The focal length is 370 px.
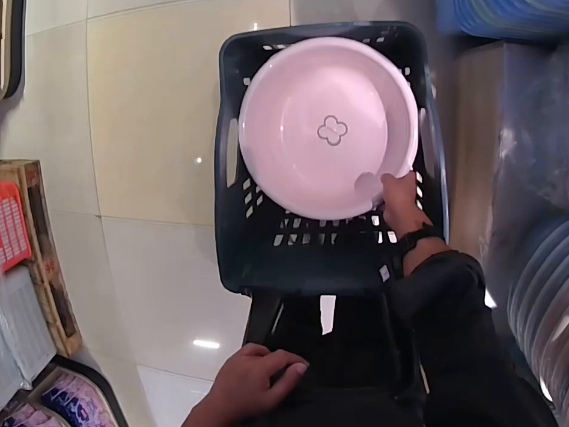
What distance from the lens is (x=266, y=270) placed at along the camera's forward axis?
0.69m

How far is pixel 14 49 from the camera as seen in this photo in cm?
111.1

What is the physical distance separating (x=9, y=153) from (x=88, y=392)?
1229 millimetres

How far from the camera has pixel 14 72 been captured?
115.0 cm

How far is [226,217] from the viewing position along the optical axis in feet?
2.08

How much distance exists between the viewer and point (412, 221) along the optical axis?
519 mm

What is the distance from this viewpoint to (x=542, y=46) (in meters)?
0.51

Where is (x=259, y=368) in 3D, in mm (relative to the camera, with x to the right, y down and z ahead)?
(-28, 184, 407)

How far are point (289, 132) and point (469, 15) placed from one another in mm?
450

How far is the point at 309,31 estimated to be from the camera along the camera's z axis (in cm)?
62.2

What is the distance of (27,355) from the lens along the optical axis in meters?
1.26

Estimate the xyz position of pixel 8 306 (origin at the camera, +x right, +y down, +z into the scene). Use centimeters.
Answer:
(-112.6, 42.1, 117.2)

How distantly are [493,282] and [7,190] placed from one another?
1.67m

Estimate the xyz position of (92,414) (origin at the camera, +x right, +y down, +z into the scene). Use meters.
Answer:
(-0.970, 1.068, 1.514)

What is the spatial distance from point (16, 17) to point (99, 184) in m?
0.82

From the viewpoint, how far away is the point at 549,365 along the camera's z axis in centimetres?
47.4
